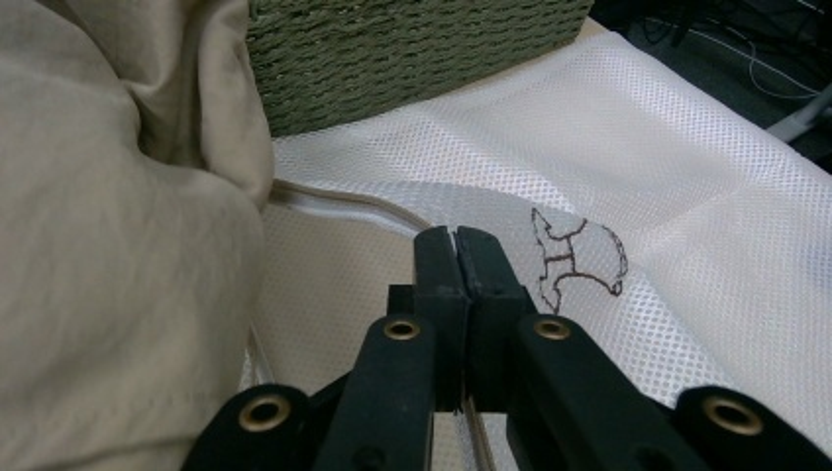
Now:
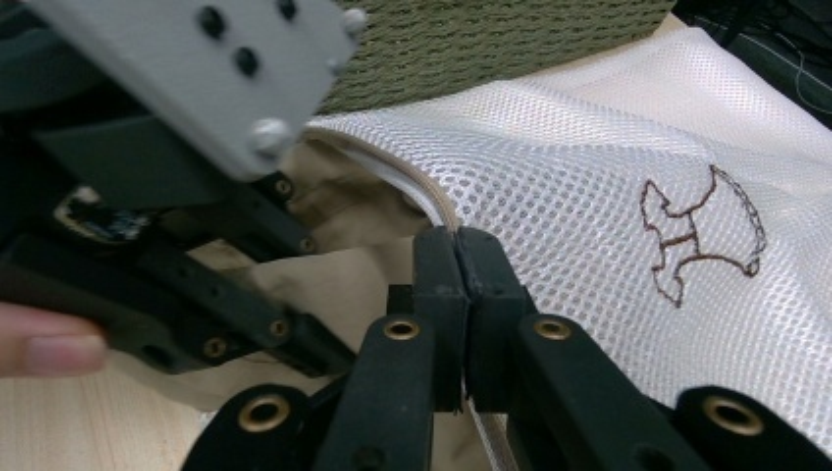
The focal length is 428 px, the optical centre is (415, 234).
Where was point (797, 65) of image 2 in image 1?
[749, 55]
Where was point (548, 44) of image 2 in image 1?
[466, 59]
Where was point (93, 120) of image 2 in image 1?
moved
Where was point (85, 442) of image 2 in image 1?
out of view
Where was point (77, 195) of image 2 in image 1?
out of view
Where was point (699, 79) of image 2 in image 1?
[620, 79]
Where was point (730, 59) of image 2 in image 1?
[649, 58]
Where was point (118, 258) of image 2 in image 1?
moved
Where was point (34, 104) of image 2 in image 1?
moved
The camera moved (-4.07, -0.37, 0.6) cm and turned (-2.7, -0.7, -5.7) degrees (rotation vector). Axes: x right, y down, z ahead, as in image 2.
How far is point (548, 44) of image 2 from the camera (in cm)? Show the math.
In image 1: (466, 59)
Lens distortion: small
Without the rotation = (466, 59) rotated by (2.7, 0.7, 5.7) degrees = (491, 41)
Shift in x = 491 - 548 = -57 px
Pixels from centre = 491 - 415 = 76 px
Depth = (focal length * move right - pixels from centre * move ahead) / shift = (428 * (-4.07) - 76 * 0.6) / (-57) = (-1741.96 - 45.6) / (-57) = -1787.56 / (-57) = 31.4 cm
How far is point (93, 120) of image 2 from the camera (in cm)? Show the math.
In image 1: it moved, so can't triangulate
Depth by eye ~ 6.4 cm
